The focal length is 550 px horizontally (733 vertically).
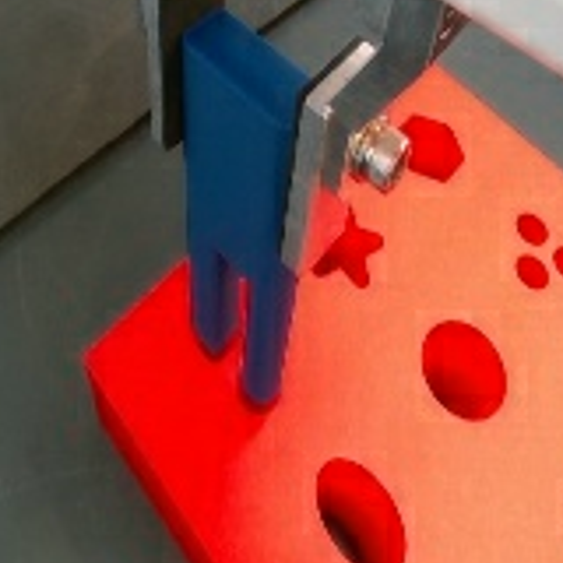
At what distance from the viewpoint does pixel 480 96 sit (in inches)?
15.58

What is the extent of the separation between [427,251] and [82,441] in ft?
0.58

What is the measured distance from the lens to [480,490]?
8.73 inches

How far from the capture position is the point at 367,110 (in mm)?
116

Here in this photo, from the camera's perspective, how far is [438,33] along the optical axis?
10.4 cm

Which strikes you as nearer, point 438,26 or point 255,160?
point 438,26

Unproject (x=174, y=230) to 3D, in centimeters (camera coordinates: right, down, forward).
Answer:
(-6.2, -2.2, 31.1)

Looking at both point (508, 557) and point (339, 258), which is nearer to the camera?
point (508, 557)

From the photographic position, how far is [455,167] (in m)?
0.30

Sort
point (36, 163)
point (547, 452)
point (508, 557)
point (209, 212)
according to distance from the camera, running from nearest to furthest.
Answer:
1. point (209, 212)
2. point (508, 557)
3. point (547, 452)
4. point (36, 163)

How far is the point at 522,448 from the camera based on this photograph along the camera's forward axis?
23.2 cm

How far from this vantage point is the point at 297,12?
0.41 m

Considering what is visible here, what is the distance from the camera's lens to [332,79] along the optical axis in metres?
0.11

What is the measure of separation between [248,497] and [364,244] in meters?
0.11

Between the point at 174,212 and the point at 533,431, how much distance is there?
0.20m

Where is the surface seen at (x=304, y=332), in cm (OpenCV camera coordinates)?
(0.9, 1.6, 23.9)

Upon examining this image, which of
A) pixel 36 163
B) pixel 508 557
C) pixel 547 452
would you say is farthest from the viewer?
pixel 36 163

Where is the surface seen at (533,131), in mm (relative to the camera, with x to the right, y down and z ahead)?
(164, -74, 387)

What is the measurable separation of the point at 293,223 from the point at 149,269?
0.600 ft

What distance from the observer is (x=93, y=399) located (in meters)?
0.24

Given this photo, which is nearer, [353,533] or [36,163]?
[353,533]

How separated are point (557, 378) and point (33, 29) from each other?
0.947 feet

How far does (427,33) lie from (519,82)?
338 mm
